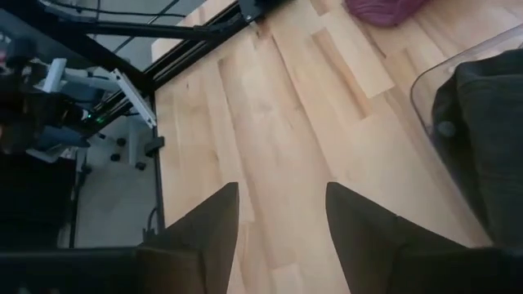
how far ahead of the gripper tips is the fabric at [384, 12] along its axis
37.0 cm
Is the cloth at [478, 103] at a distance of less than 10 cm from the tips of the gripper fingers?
no
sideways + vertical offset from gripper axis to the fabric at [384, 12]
right 18.7 cm, up 11.2 cm
